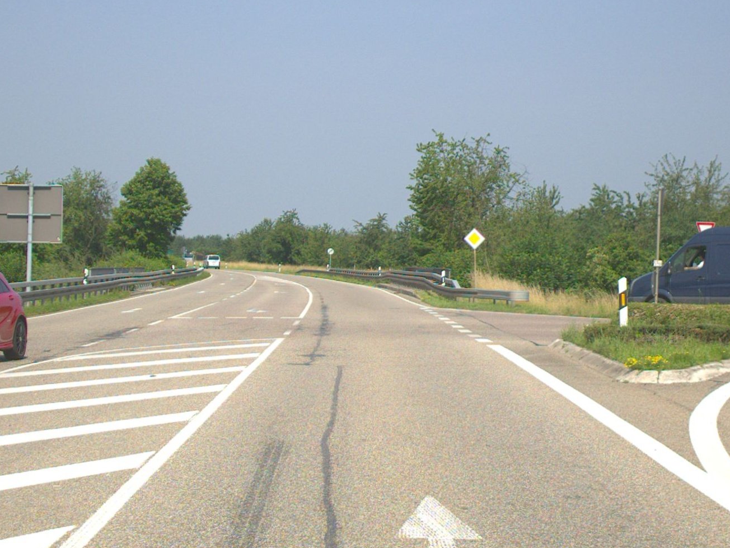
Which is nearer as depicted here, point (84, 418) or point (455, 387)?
point (84, 418)

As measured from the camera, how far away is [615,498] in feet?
42.5

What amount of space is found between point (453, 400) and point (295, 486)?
8388 mm

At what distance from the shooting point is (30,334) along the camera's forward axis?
2886 cm

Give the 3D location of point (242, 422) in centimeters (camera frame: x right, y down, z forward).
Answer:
(-116, 139, 1819)

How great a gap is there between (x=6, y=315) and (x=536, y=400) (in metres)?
9.56

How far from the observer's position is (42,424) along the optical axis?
1771cm

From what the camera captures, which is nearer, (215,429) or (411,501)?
(411,501)

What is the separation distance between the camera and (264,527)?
1113 centimetres

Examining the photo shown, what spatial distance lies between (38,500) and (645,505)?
3931 millimetres

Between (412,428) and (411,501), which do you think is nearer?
(411,501)

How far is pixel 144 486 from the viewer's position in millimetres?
13056

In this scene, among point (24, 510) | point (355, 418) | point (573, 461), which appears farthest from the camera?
point (355, 418)

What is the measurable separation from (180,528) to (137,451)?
4.45m

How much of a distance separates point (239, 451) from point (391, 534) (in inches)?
185

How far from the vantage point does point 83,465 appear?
14401 mm

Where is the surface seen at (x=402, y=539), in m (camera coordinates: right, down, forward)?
(0.21, 1.48, 10.81)

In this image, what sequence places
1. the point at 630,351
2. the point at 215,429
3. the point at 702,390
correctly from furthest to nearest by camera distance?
the point at 630,351, the point at 702,390, the point at 215,429

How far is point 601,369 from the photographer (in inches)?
1083

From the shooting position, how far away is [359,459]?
15092 millimetres

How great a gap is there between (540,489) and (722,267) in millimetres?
37723

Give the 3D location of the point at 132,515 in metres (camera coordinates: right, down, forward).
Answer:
(-1.41, 1.46, 11.66)

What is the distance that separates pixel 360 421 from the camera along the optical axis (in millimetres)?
18433
